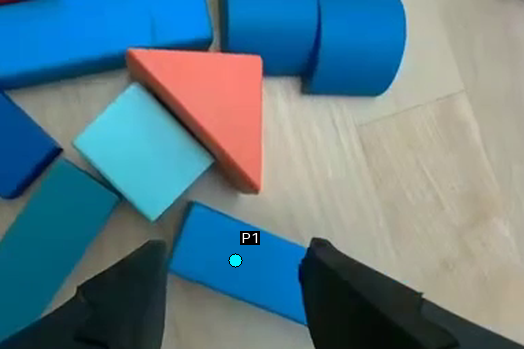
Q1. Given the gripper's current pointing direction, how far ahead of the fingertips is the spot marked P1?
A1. 33 mm

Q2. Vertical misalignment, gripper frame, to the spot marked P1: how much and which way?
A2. down by 22 mm

